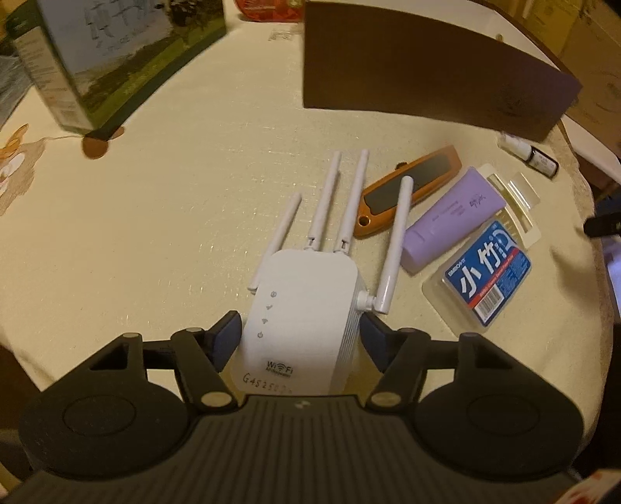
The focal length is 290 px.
Quick one: depth of the spot at [546, 298] in m? Roughly is fine. Use a full sentence.
The distance between the lens and the spot at [546, 298] is 0.19 metres.
Please give distance of the spot at [279, 52] from the spot at [325, 212]. [m] Roughly is fine. Use a full sentence.
distance from the spot at [279, 52] to the spot at [325, 212] is roughly 0.27 metres
I'm wondering how far the spot at [79, 191] is from the spot at [144, 192]. [m] Roughly is fine. Use a full sentence.
The distance from the spot at [144, 192] to the spot at [79, 191] is 0.09 metres.
Which is nearer to us in this shot, the spot at [144, 192] or the spot at [279, 52]? Use a full sentence.
Of the spot at [144, 192] and the spot at [279, 52], the camera is closer to the spot at [144, 192].
distance from camera to the spot at [470, 78] in m? Roughly is fine. Use a full sentence.
Measured from the camera, the spot at [470, 78] is 0.22 metres away.
Let me check the distance from the spot at [546, 298] to the spot at [470, 78]. [m] Roughly is fine. Use a full sentence.
The 3D distance between the spot at [546, 298] and the spot at [470, 78] comes to 0.23 metres.
